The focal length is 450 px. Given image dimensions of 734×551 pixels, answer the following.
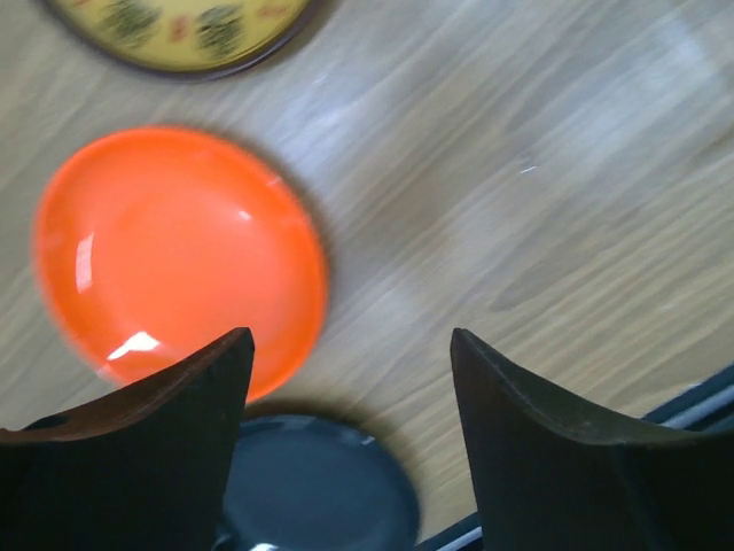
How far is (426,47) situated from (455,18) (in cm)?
1.7

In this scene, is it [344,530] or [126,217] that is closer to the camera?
[126,217]

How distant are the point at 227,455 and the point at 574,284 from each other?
0.618 feet

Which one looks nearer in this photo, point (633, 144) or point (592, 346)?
point (633, 144)

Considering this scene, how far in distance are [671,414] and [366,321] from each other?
186mm

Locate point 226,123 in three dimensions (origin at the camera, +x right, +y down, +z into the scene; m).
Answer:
(-0.069, -0.076, 0.215)

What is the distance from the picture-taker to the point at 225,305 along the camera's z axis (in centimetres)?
24.6

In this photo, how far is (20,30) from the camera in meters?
0.206

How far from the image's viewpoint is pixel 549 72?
7.82 inches

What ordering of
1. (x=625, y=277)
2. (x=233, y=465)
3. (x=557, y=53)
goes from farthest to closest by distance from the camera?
(x=233, y=465) > (x=625, y=277) > (x=557, y=53)

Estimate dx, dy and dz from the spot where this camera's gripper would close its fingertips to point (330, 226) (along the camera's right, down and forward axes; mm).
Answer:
(-14, -46, 81)

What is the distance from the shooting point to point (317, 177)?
221 mm

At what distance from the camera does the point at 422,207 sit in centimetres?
22.3

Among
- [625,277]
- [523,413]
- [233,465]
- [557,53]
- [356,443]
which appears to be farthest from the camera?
[233,465]

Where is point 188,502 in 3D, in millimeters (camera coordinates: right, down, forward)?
(-39, 48, 96)

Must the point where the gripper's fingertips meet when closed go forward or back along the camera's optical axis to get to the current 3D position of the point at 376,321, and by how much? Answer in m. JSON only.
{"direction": "forward", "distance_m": 0.098}

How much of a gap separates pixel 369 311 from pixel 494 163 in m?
0.099

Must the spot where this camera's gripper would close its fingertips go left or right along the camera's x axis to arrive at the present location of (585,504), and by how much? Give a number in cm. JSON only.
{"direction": "right", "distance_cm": 3.4}

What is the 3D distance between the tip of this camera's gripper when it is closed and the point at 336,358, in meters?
0.112

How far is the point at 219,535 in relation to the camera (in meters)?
0.301

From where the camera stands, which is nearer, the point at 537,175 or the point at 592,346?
the point at 537,175

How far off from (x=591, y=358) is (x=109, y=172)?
0.269 m

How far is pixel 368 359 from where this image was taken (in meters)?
0.256

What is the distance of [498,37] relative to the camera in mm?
195

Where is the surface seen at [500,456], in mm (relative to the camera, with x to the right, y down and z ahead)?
(27, 36, 91)

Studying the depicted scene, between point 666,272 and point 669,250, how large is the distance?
1.2cm

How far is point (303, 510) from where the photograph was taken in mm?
293
